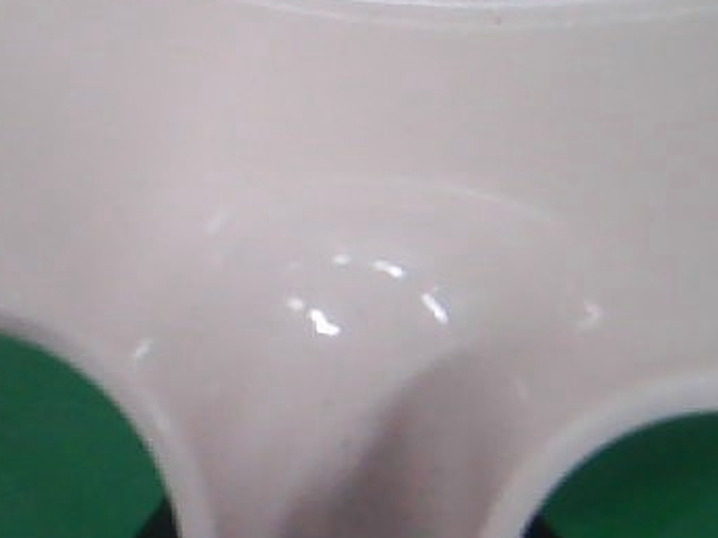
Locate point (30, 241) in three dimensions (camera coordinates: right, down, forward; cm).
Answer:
(-3.8, -0.3, 11.7)

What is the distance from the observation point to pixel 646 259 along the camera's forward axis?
116 mm

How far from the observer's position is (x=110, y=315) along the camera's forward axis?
11.4 cm

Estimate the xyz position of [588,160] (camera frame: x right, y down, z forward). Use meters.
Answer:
(0.026, -0.012, 0.119)

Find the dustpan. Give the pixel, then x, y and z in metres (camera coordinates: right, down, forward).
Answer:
(369, 152), at (0.001, -0.014, 0.122)

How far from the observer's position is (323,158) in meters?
0.121

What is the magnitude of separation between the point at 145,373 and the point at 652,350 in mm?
57

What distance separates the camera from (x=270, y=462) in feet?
0.359

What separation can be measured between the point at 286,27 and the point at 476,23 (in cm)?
2.5

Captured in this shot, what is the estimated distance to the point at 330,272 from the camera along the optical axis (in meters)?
0.117

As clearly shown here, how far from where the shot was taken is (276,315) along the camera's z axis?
116mm

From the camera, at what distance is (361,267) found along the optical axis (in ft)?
0.384

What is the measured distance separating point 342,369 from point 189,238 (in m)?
0.024

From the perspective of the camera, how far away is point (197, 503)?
0.345ft
